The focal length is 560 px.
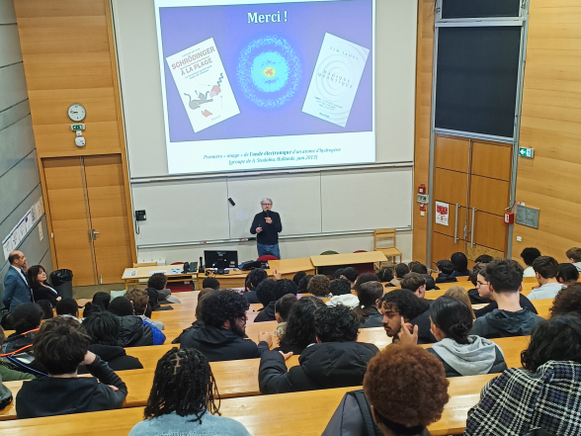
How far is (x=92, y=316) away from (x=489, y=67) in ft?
21.9

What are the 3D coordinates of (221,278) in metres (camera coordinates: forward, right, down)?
(8.28, -1.01, 0.89)

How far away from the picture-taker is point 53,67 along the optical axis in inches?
336

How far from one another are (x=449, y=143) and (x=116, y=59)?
5.38m

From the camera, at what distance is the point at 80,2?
8.35 m

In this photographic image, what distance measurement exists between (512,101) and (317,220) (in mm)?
3485

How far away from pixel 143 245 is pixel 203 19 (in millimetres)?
3726

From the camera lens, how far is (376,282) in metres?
4.81

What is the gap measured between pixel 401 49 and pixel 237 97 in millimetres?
2732

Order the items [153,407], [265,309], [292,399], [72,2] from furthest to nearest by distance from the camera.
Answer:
[72,2] > [265,309] > [292,399] > [153,407]

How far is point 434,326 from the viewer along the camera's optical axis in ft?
10.2

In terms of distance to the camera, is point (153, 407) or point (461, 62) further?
point (461, 62)

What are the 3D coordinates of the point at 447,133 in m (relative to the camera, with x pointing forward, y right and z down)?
(9.01, 2.48, -1.34)

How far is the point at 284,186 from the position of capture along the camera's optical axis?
9302mm

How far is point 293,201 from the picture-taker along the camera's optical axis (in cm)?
936

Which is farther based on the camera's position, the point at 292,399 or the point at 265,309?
the point at 265,309

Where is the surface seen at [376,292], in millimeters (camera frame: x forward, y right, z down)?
(4681, 712, 612)

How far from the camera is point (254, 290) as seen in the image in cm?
654

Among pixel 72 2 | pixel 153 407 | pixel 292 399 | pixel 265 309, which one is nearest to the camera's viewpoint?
pixel 153 407

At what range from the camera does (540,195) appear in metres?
7.83

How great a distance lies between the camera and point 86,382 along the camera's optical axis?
104 inches

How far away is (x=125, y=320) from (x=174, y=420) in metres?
2.25

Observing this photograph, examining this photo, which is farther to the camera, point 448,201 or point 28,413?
point 448,201
